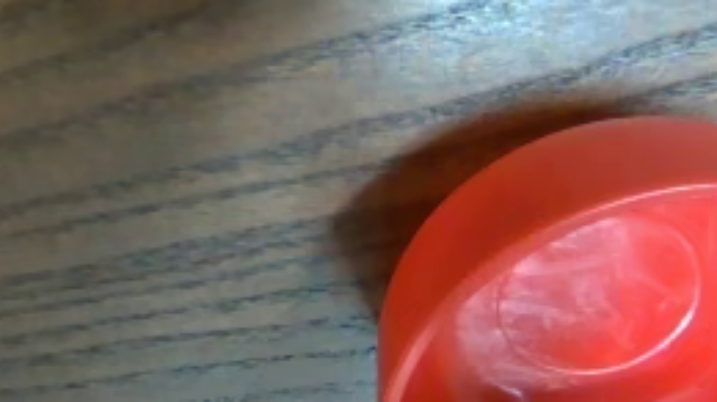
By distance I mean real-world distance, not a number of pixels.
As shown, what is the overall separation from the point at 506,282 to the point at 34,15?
0.238ft

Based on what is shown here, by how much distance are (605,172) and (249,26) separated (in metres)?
0.048

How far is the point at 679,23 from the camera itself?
4.65 inches

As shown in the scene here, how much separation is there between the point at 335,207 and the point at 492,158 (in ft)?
0.073

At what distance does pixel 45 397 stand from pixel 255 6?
69 millimetres

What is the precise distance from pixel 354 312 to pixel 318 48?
3.9cm

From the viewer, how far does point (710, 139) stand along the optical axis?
0.108 m

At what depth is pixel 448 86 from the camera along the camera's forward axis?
12.0 cm

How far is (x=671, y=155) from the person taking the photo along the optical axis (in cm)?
10.2

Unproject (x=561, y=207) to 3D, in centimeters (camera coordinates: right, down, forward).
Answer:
(2.1, 0.1, 9.7)

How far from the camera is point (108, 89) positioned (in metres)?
0.118

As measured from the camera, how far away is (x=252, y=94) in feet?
0.390

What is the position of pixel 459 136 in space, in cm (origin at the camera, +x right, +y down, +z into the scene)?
(1.3, -0.9, 12.2)

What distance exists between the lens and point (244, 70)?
0.118 metres

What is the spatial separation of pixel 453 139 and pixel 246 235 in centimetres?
3.2

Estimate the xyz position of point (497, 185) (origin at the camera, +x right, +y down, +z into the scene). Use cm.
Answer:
(1.6, -0.2, 10.9)

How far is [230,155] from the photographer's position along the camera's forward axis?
12.2 cm

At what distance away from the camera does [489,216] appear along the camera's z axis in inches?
4.08
